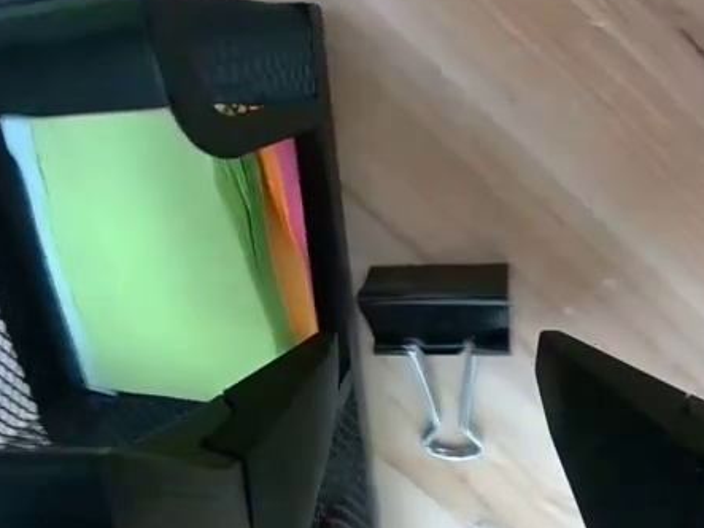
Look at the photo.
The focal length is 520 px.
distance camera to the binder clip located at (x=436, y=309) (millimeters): 114
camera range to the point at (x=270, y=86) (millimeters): 93
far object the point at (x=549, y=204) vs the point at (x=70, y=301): point at (x=70, y=301)
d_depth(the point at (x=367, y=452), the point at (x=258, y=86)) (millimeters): 53
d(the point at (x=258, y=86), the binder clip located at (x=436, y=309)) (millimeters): 59
